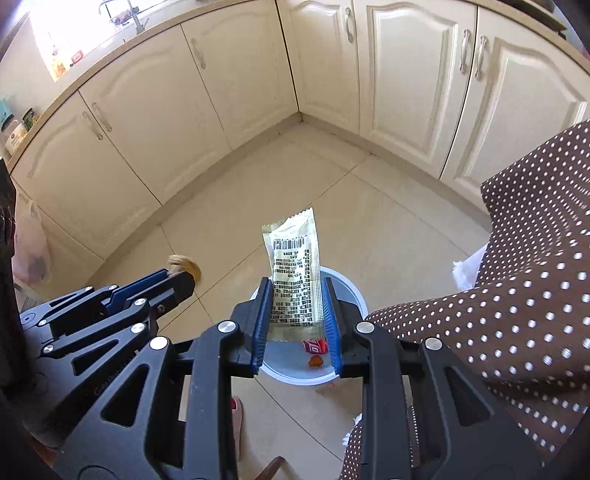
Query: the pale printed wrapper at (x=295, y=269) further than 30cm from cam
Write 1 for yes and 0 for no.
Result: 0
Query: How far away from the viewer does the surface at (x=211, y=60) sit? Reply in plain English.
Result: About 66.7cm from the camera.
Query: Can you tell me which is farther away, the surface at (x=455, y=162) or the surface at (x=261, y=223)? Reply in plain English.
Result: That would be the surface at (x=261, y=223).
Query: The surface at (x=129, y=167) is how far from the camera? Reply in plain English.
Result: It's roughly 70.6cm from the lens.
Query: The surface at (x=238, y=408) is how far from the camera? Reply in plain English.
Result: Roughly 50.0cm.
Query: How far away from the viewer does the surface at (x=132, y=173) sit? Reply in plain English.
Result: Depth: 73.1cm.
Query: From the camera, how far is the surface at (x=253, y=289)? Reply in plain English.
Result: The camera is 71.8cm from the surface at (x=253, y=289).
